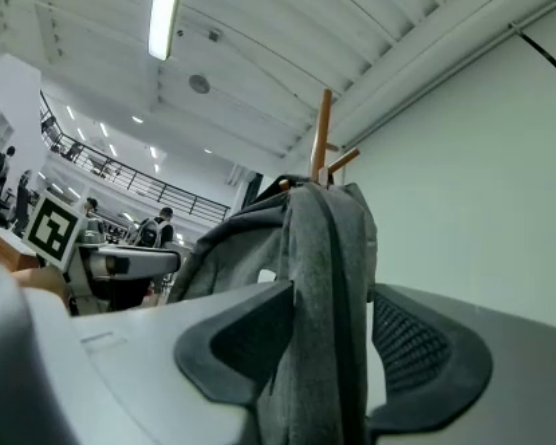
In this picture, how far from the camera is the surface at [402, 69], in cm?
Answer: 97.2 cm
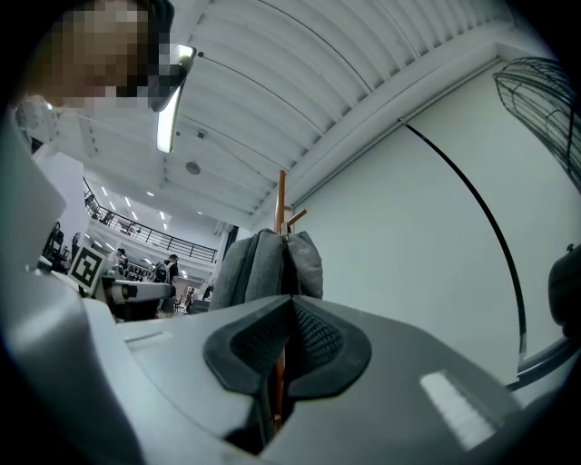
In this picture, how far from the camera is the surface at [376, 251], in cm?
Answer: 85.6 cm
